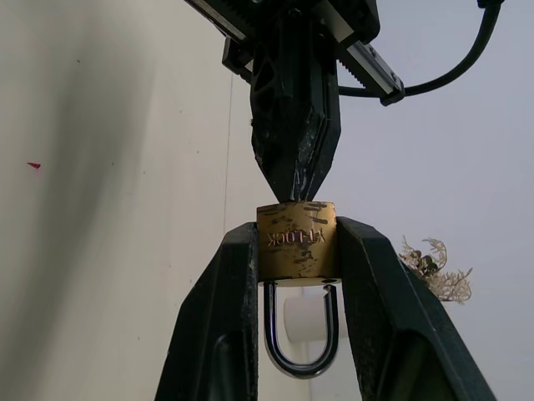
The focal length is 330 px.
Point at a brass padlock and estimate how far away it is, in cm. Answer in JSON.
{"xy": [296, 239], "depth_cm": 9.3}
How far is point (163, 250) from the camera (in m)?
0.259
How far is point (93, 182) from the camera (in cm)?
20.7
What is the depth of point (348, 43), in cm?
13.0
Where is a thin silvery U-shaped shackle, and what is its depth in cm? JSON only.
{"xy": [305, 370], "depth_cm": 9.2}
